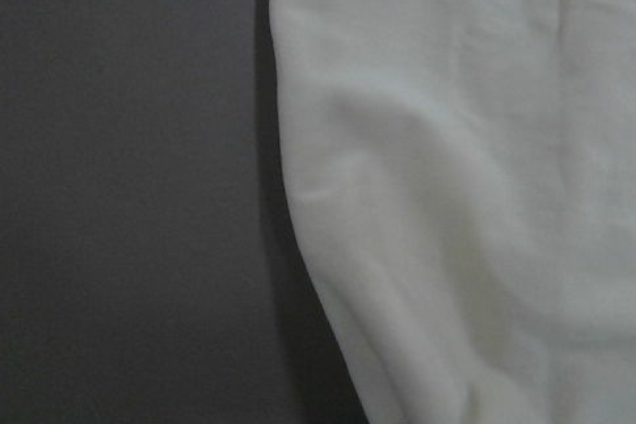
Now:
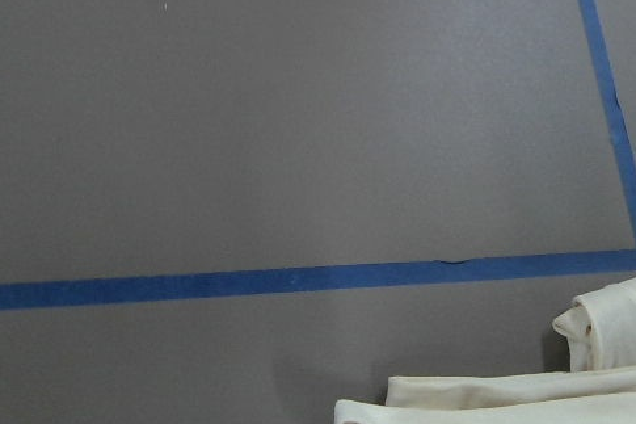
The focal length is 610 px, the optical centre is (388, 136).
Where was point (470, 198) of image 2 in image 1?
out of view
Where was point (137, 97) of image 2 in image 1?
out of view
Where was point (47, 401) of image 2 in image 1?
out of view
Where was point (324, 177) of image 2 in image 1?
out of view
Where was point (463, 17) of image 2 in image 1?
out of view
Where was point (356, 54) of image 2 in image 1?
out of view
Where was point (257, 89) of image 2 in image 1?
out of view
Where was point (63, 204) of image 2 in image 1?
out of view
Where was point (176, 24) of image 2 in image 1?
out of view
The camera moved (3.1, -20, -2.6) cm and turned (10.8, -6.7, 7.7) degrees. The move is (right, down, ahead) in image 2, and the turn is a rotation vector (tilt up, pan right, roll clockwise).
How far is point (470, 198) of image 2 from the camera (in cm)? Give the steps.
Match in image 1: out of view, so can't triangulate
Estimated depth ≈ 28.4 cm
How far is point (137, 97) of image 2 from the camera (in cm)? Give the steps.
Match in image 1: out of view, so can't triangulate
Estimated depth ≈ 27.4 cm
